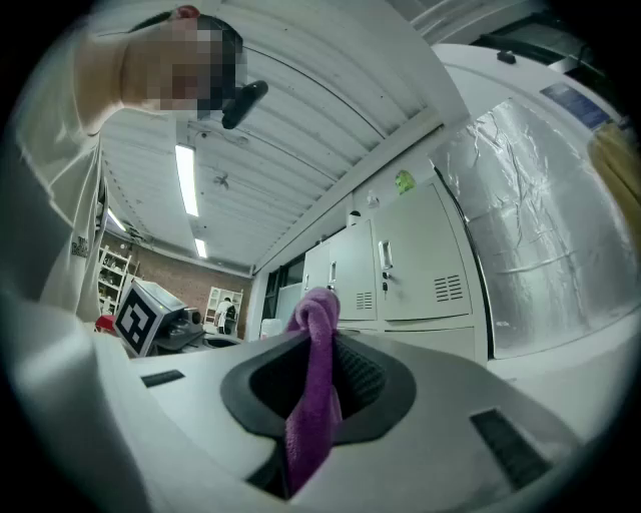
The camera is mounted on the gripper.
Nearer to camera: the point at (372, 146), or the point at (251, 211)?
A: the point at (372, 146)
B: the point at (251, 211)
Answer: A
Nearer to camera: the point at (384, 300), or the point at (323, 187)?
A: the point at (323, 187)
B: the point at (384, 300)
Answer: B
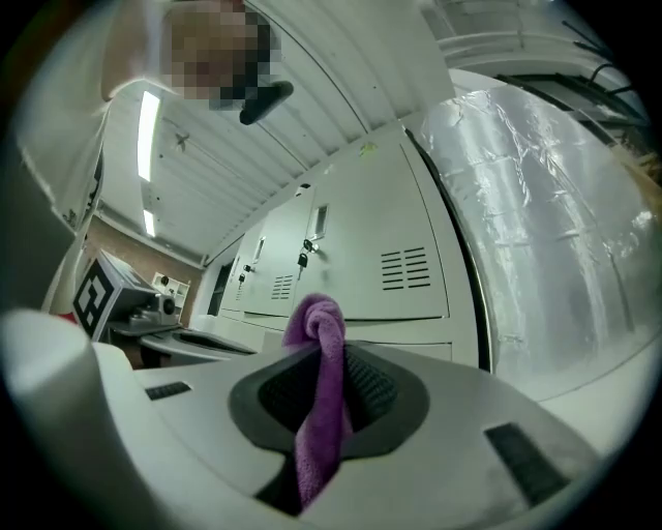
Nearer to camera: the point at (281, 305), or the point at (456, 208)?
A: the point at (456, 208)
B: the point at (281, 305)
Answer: A
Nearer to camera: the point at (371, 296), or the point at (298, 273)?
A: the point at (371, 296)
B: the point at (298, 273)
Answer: A
